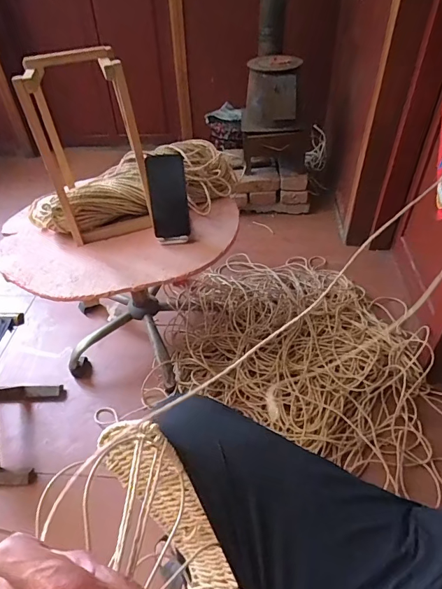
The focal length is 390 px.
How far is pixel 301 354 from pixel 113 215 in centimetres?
58.4

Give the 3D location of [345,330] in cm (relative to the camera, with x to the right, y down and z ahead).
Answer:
(34.0, 10.0, 106.7)

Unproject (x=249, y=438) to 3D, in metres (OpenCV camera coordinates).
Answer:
(0.033, 0.165, 0.443)

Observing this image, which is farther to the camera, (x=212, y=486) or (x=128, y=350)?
(x=128, y=350)

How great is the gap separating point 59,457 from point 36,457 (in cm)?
5.8

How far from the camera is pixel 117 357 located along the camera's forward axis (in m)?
1.107

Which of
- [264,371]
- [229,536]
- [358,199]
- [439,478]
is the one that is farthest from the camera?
[358,199]

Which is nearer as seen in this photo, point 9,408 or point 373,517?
point 373,517

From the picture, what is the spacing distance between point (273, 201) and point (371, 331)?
73.9cm

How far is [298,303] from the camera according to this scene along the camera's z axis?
1132 mm

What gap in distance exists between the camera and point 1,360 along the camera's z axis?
3.742ft

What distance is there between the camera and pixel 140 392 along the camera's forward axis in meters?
1.025

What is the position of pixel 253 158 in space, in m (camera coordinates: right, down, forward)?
(0.130, -0.539, 1.569)

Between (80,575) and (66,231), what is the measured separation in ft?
2.353

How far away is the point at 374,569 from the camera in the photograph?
1.239 ft

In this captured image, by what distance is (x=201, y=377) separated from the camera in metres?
1.028

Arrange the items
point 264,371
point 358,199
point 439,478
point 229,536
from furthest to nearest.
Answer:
point 358,199, point 264,371, point 439,478, point 229,536

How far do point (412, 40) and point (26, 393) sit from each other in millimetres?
1259

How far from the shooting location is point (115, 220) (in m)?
0.865

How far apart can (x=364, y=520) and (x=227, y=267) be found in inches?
41.75

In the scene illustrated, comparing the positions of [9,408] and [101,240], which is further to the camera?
[9,408]

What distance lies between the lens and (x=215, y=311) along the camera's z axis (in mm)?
1137

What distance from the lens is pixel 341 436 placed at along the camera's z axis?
0.878m
